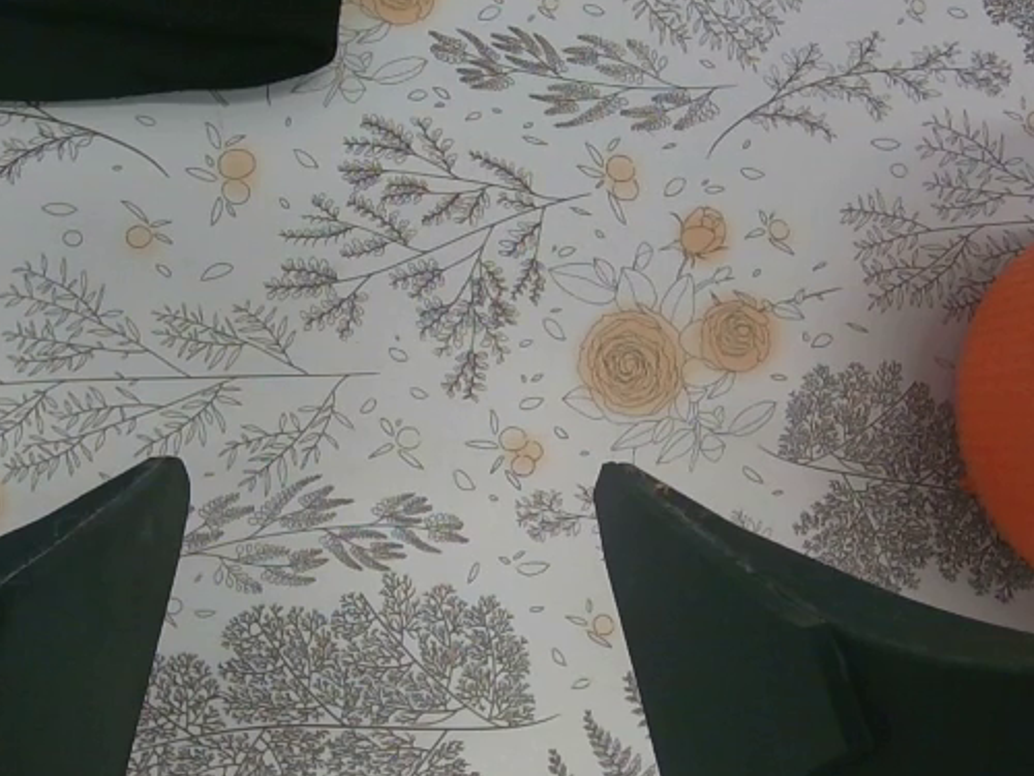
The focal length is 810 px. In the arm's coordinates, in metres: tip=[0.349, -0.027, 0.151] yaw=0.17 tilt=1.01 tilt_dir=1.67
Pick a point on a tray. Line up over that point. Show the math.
Tray: at (1024, 398)
Where the gripper would land: (353, 482)
Error right in the image ≈ 0.206 m
Error up in the image ≈ 0.026 m
Image right, in the arm's axes = (cos(yaw), sin(yaw)) = (cos(0.17), sin(0.17)) = (0.986, 0.169)
Image up, in the arm's axes = (-sin(yaw), cos(yaw)) = (-0.169, 0.986)
Move = error right × image right + error up × image up = 0.206 × (0.986, 0.169) + 0.026 × (-0.169, 0.986) = (0.199, 0.060) m
Target = tip + move = (0.349, -0.027) + (0.199, 0.060) = (0.548, 0.033) m
Length of the move = √(0.199² + 0.060²) = 0.208 m
Lined up before moving (within 0.02 m)? 0.208 ≥ 0.02, so no
